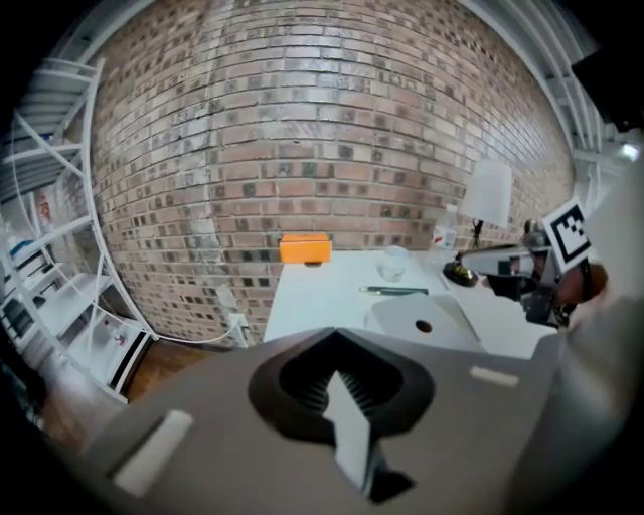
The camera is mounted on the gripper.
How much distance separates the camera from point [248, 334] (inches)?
29.5 inches.
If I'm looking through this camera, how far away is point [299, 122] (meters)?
0.369 meters.
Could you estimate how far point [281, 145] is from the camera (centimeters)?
39.7 centimeters.
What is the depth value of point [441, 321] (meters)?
0.199 meters.
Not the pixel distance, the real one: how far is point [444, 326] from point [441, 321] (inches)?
0.4 inches.
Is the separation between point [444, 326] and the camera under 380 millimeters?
Yes.
